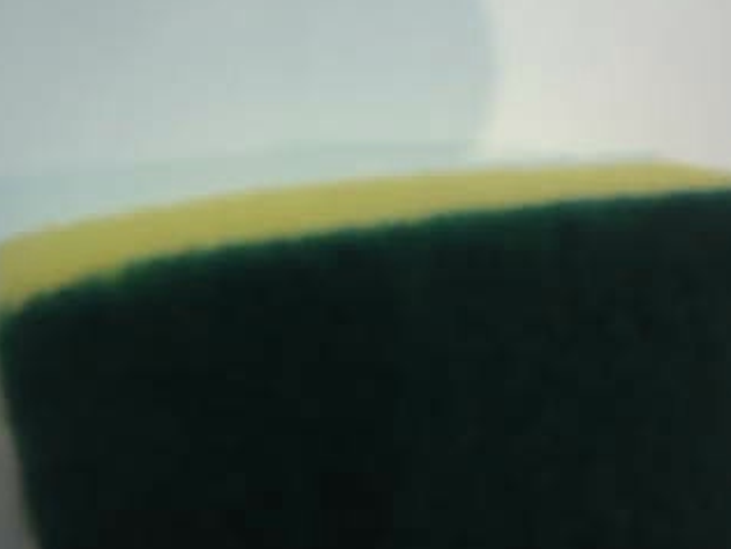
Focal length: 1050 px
Q1. Can you tell how far pixel (547, 302) is from the camera?
A1. It's 82 mm away.

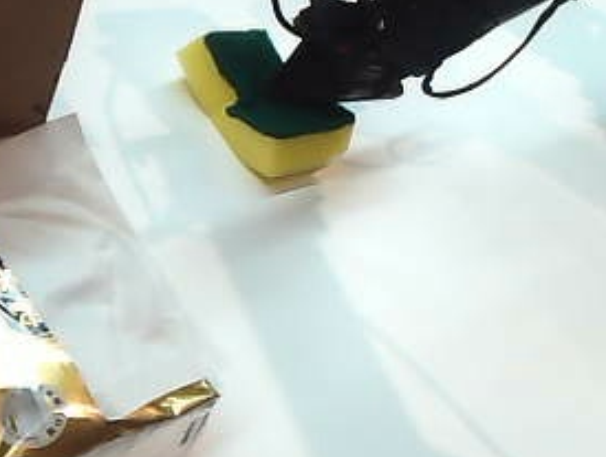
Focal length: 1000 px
Q2. Can you tell how far pixel (254, 221) is from the camera?
A2. It's 566 mm away.

